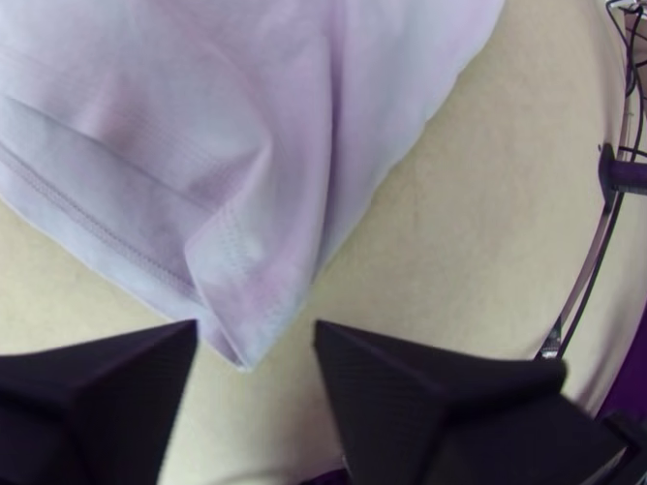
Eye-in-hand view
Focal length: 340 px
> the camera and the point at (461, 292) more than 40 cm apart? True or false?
False
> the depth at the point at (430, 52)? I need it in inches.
5.3 in
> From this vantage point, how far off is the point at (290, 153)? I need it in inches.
4.7 in
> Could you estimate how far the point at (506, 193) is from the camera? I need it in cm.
17.2 cm
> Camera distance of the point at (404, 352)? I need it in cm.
6.9 cm
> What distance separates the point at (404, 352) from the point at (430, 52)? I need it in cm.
13.5 cm
